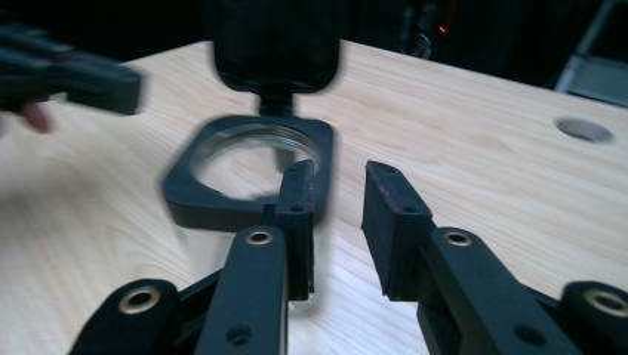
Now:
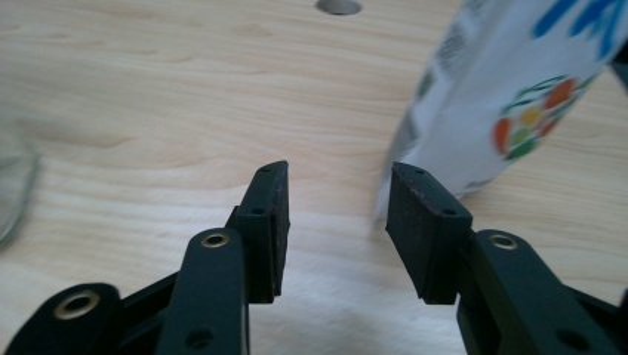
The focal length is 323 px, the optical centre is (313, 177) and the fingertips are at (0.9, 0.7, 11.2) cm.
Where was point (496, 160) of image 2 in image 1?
out of view
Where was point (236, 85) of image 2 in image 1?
[485, 201]
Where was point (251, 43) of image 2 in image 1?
[493, 157]
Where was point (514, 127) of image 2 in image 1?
out of view
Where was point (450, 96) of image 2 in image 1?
out of view
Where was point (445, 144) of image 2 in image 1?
out of view
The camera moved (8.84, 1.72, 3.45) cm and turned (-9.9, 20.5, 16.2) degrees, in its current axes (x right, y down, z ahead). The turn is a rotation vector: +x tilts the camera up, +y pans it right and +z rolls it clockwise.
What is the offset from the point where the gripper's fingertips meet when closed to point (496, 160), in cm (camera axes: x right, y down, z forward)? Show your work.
In image 1: out of view, so can't triangulate
Depth ≈ 13.0 cm
Right of the camera = (x - centre x) × depth / focal length = (496 - 313) × 13.0 / 323 = 7.4 cm
Down from the camera = (y - centre y) × depth / focal length = (160 - 177) × 13.0 / 323 = -0.7 cm
From the fingertips = (right, down, depth) - fingertips = (7.4, -0.7, 13.0) - (0.9, 0.7, 11.2) = (6.5, -1.4, 1.8) cm
Between the fingers? no
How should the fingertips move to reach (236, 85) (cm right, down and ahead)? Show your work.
In image 1: (485, 201)
Lens distortion: small
Without the rotation = (485, 201) rotated by (9.9, -20.5, -16.2) degrees = (350, 117)
Parallax in x = 350 - 236 = 114 px
Pixels from centre = 350 - 313 = 37 px
Depth = (focal length × move right - pixels from centre × move ahead) / parallax = (323 × 8.84 - 37 × 3.45) / 114 = (2855.32 - 127.65) / 114 = 2727.67 / 114 = 23.9 cm
Right of the camera = (x - centre x) × depth / focal length = (236 - 313) × 23.9 / 323 = -5.7 cm
Down from the camera = (y - centre y) × depth / focal length = (85 - 177) × 23.9 / 323 = -6.8 cm
From the fingertips = (right, down, depth) - fingertips = (-5.7, -6.8, 23.9) - (0.9, 0.7, 11.2) = (-6.6, -7.5, 12.7) cm
Between the fingers? no
